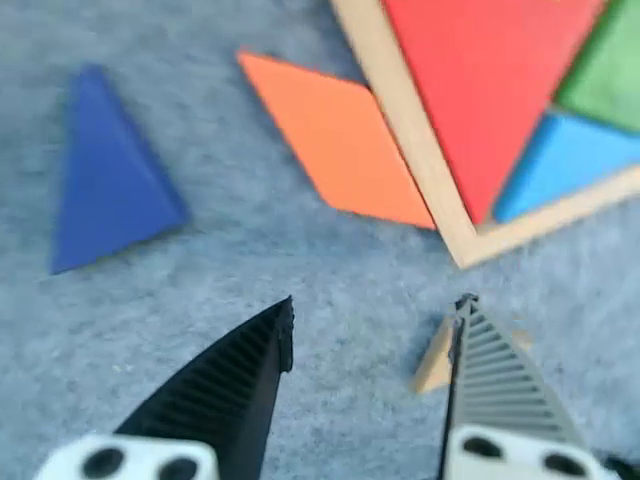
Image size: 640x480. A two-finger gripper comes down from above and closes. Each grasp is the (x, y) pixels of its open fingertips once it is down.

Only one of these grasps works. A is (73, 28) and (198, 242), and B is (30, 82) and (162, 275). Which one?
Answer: A

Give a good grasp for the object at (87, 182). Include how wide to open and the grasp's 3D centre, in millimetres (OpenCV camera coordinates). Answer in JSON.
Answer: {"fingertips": [[5, 154], [229, 252]], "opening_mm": 66, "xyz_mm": [-57, -10, 132]}

